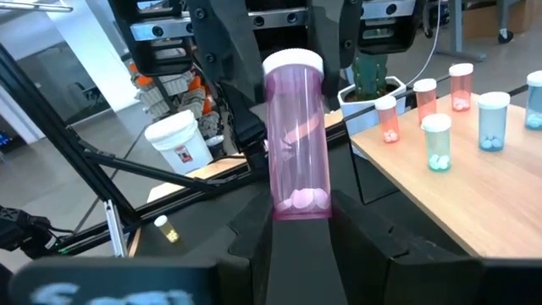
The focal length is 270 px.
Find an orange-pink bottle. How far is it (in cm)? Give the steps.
Pixel: (461, 70)
Endpoints: (461, 63), (461, 111)
Apparent size = 111 − 63 = 48 px
True size ≈ 6.5 cm
Distance from the camera = focal length × true size ÷ apparent size = 270 × 6.5 ÷ 48 = 36.6 cm
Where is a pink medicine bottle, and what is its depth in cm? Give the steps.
Pixel: (294, 64)
Endpoints: (291, 49), (302, 218)
Apparent size = √((302 − 291)² + (218 − 49)²) = 169 px
True size ≈ 6.7 cm
Distance from the camera = focal length × true size ÷ apparent size = 270 × 6.7 ÷ 169 = 10.7 cm
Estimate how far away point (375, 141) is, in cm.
40.0
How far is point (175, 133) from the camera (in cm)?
227.2
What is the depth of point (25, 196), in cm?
368.0
